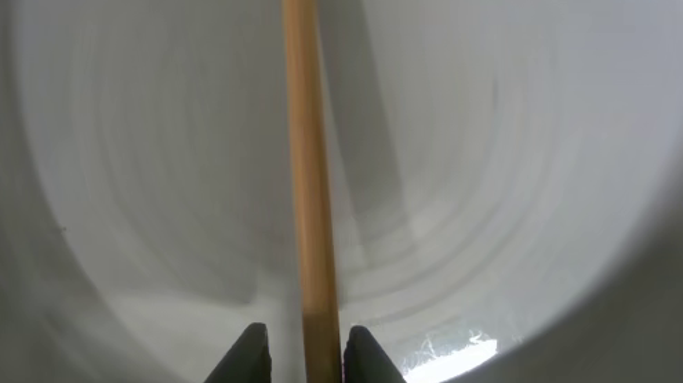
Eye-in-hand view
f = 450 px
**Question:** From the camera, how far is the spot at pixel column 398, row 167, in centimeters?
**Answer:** 10.4 cm

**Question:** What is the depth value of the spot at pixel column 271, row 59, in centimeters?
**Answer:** 9.7 cm

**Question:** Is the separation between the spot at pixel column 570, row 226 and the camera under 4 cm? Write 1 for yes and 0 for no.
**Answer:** 0

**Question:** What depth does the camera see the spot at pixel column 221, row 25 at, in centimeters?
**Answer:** 9.5 cm

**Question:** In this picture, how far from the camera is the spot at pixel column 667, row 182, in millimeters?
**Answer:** 106 mm

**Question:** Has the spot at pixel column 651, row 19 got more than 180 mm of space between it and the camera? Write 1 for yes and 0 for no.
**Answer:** 0

